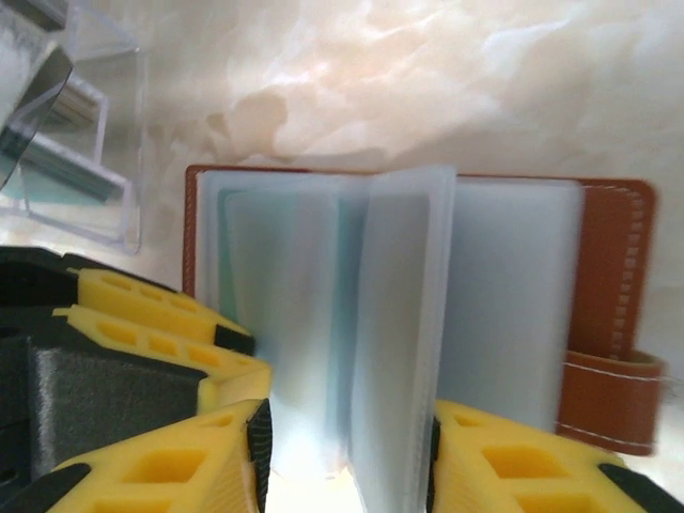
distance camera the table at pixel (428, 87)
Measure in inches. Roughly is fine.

5 inches

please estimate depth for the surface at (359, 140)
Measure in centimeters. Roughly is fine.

14 centimeters

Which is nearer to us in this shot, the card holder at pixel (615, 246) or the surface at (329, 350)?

The card holder at pixel (615, 246)

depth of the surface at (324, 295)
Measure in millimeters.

135 millimeters

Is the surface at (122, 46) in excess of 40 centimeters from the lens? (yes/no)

No

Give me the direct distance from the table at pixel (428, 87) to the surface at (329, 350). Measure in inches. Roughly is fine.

3 inches

